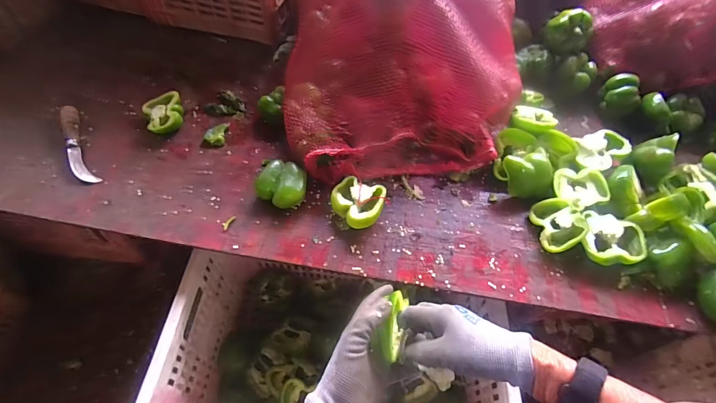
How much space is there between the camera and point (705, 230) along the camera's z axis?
52.9 centimetres

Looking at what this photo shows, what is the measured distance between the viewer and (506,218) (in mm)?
606

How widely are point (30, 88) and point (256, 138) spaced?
0.465 m

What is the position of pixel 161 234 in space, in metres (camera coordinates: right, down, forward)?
(-0.293, 0.050, 0.540)

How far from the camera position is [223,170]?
62.6cm

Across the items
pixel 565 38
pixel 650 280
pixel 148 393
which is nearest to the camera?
pixel 148 393

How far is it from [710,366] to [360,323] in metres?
0.654

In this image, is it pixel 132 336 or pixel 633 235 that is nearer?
pixel 633 235

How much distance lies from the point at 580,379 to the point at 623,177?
403 mm

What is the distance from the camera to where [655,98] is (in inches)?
27.61

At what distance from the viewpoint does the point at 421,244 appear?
1.839 ft

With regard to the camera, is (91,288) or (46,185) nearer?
(46,185)

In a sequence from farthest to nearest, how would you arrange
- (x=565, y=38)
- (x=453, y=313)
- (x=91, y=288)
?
(x=91, y=288)
(x=565, y=38)
(x=453, y=313)

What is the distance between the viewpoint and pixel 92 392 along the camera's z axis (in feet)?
2.456

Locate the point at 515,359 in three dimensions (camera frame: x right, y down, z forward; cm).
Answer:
(14.3, 14.3, 32.9)

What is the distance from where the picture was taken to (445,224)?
58.7 cm

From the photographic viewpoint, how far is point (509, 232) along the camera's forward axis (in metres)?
0.589

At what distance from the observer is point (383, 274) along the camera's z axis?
52.5 centimetres

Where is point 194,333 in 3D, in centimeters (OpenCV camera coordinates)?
(-26.7, 21.5, 59.0)

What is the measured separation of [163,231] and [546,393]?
20.66 inches

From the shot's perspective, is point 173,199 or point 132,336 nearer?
point 173,199

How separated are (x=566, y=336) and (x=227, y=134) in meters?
0.847

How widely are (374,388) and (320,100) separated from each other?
44.4 cm
